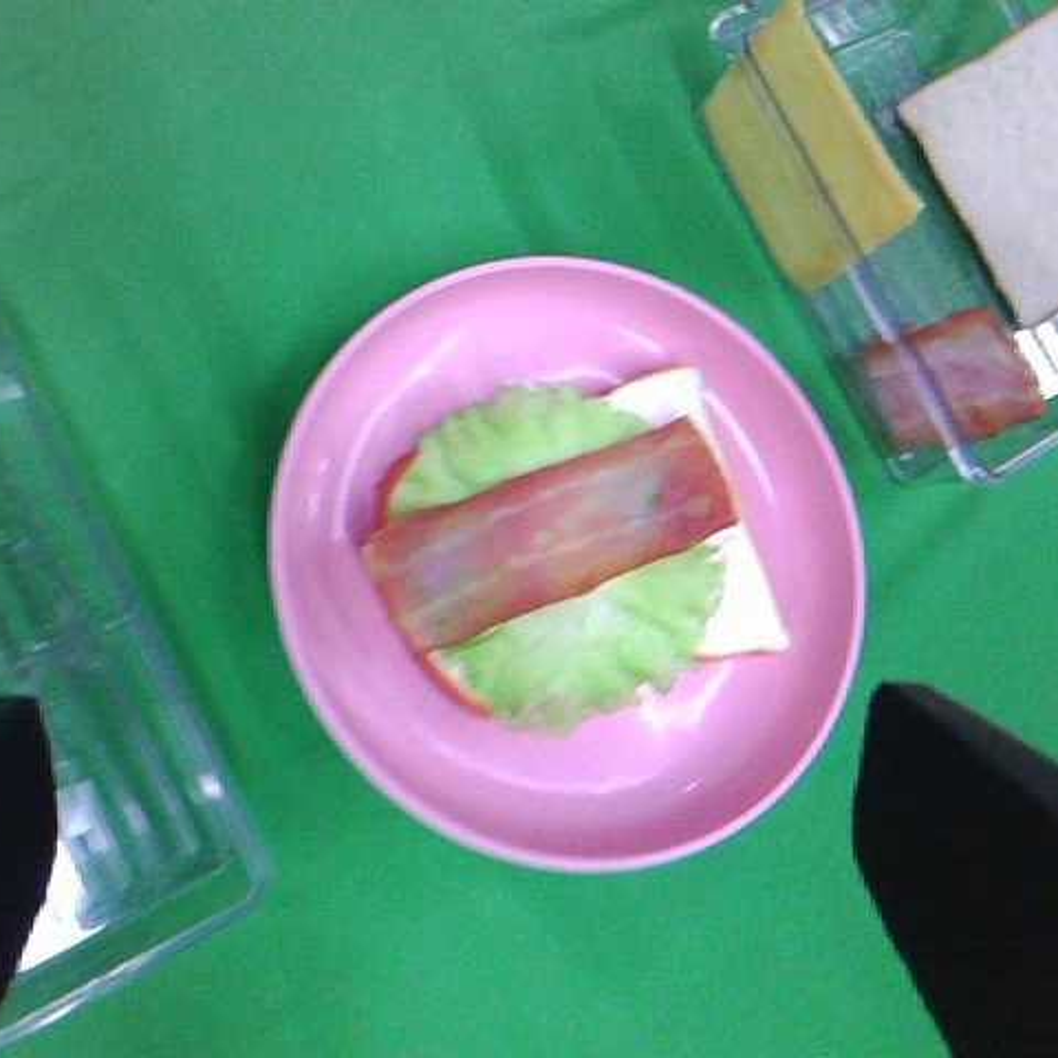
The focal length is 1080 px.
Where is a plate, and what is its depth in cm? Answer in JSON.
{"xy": [651, 781], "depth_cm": 37.8}
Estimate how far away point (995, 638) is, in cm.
43.9
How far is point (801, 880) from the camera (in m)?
0.396
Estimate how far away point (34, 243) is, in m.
0.362
